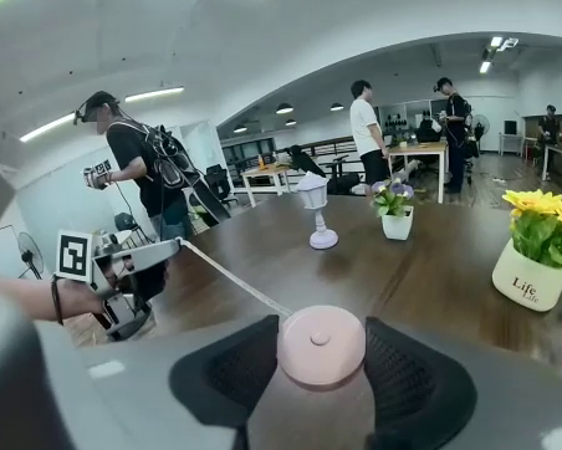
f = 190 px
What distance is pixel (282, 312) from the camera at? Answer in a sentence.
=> In this image, the depth of pixel (282, 312) is roughly 319 mm.
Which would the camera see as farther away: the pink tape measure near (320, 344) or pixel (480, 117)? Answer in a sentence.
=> Of the pink tape measure near (320, 344) and pixel (480, 117), the one sitting further away is pixel (480, 117).
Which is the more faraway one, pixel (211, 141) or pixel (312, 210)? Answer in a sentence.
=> Ranking pixel (211, 141) and pixel (312, 210) by depth, the farther comes out as pixel (211, 141).
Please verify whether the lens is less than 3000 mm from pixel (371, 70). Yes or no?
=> no
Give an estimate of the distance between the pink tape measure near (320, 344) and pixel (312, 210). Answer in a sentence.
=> The Euclidean distance from the pink tape measure near (320, 344) to pixel (312, 210) measures 671 mm.
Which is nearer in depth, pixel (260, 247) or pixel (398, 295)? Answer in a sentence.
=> Looking at pixel (260, 247) and pixel (398, 295), what sits nearer the lens is pixel (398, 295).
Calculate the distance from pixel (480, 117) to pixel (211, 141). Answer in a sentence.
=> The real-world distance between pixel (480, 117) and pixel (211, 141) is approximately 7322 mm.
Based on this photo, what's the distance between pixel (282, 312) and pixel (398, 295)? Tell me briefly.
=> The straight-line distance between pixel (282, 312) and pixel (398, 295) is 206 mm.
